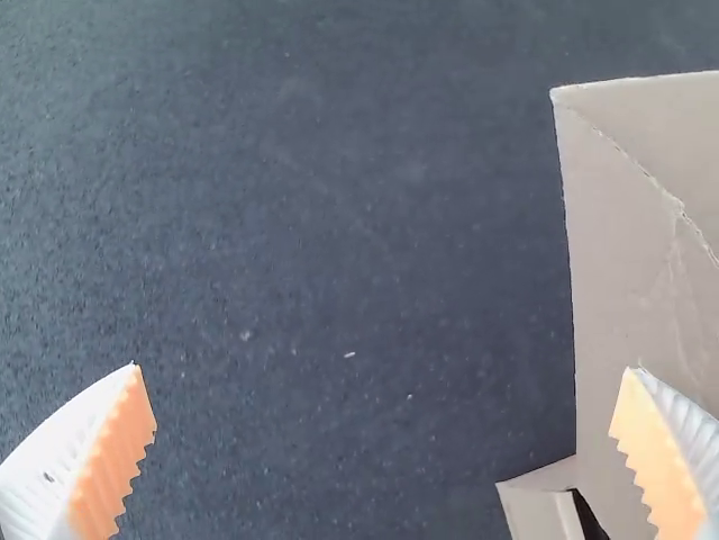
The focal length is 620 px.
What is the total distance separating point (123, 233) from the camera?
29.3 cm

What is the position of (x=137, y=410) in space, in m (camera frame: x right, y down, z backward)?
(-0.052, 0.027, -0.118)

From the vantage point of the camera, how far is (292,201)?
30.4 centimetres

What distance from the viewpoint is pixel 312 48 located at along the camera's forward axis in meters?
0.333

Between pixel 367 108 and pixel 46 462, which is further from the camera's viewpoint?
pixel 367 108

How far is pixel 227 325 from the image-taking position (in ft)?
0.931

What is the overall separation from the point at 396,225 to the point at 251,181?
0.077 m

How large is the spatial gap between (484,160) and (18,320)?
0.872 ft

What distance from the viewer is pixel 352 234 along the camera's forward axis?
30.1 centimetres

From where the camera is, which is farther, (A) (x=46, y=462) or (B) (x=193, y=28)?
(B) (x=193, y=28)

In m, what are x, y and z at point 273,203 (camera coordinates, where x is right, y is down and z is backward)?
(-0.057, -0.039, -0.303)

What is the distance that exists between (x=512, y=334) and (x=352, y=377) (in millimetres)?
79

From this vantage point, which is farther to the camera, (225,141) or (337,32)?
(337,32)

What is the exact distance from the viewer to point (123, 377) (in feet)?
0.384

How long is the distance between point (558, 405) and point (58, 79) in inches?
13.67

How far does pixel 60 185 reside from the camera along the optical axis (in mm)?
298

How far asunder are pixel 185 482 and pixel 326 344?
0.094 m

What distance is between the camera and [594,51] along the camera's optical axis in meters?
0.350

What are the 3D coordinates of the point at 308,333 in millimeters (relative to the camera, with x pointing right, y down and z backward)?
(-37, 24, -286)

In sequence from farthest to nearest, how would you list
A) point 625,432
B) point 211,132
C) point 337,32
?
point 337,32
point 211,132
point 625,432

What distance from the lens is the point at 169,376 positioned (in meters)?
0.274

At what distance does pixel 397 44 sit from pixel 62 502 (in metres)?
0.315

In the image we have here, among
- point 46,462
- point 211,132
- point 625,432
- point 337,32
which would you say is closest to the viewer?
point 46,462
